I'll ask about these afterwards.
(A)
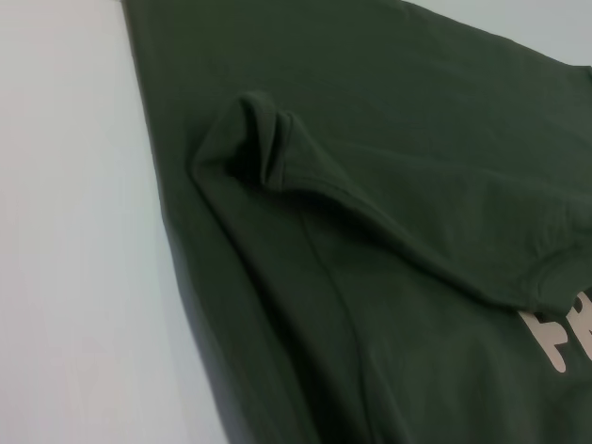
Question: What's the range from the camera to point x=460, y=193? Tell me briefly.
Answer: 34.8 centimeters, roughly.

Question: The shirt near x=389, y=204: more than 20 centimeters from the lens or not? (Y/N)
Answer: Y

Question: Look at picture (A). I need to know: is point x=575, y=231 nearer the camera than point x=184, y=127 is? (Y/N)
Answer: N

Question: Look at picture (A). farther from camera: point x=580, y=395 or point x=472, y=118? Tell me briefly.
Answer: I think point x=472, y=118.

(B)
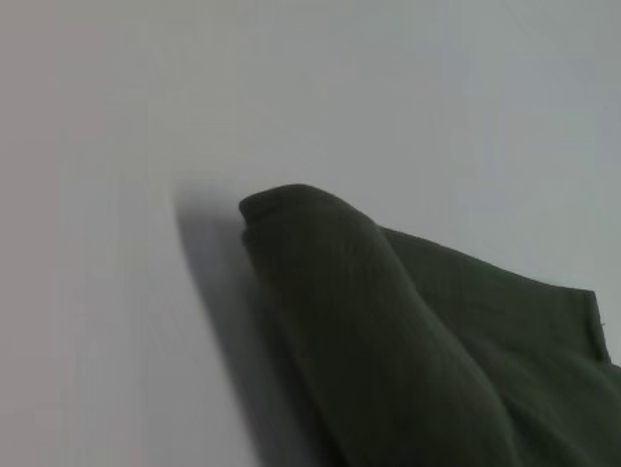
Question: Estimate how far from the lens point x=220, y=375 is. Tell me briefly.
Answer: Roughly 19.6 centimeters.

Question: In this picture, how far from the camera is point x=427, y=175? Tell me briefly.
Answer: That's 32.3 centimeters.

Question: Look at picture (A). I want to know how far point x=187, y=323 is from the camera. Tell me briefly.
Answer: Roughly 21.3 centimeters.

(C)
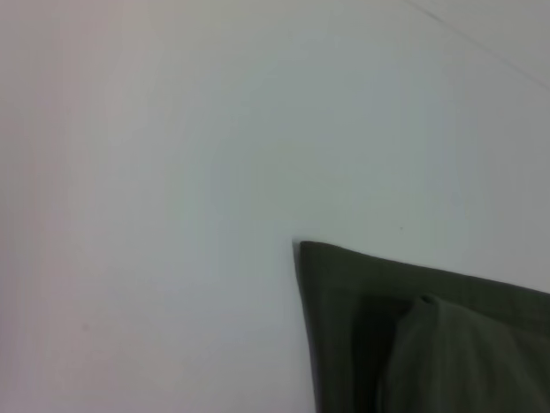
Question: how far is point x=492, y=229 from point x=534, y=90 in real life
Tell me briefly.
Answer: About 16.3 centimeters, straight-line.

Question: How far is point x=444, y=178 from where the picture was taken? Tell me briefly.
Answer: Estimated at 31.6 centimeters.

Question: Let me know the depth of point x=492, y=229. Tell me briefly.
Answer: About 32.3 centimeters.

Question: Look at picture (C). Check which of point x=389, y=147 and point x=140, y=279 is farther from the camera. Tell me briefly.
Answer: Point x=389, y=147 is deeper.

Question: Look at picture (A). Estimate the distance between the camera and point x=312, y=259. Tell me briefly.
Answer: Roughly 25.5 centimeters from the viewpoint.

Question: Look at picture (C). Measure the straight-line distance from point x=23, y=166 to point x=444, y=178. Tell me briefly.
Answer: 22.5 centimeters or so.

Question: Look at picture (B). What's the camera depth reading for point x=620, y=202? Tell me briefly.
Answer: Estimated at 51.5 centimeters.

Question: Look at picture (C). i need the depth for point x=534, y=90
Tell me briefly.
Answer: Approximately 42.5 centimeters.

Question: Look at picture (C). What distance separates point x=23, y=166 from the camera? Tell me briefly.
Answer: Depth: 19.2 centimeters.

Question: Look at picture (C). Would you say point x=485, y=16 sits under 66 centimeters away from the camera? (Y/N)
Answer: Y

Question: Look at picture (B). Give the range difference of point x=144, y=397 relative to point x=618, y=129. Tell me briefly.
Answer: Roughly -40.3 centimeters.

